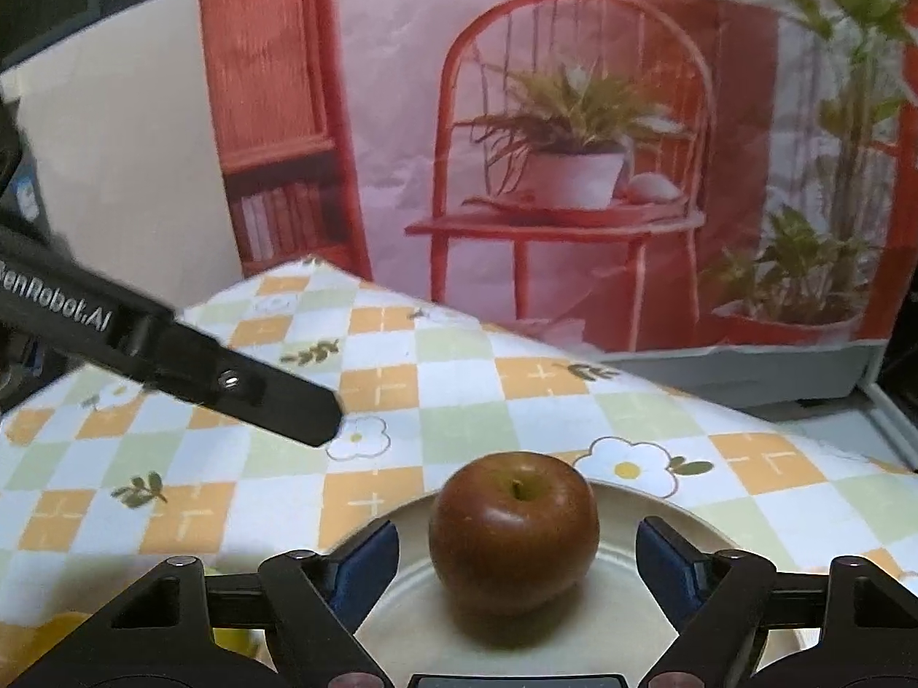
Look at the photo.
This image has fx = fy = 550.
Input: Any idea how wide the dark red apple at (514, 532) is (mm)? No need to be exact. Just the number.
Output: 62
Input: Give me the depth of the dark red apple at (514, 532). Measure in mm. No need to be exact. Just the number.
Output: 181
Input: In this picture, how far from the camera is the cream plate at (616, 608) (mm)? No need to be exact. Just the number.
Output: 204
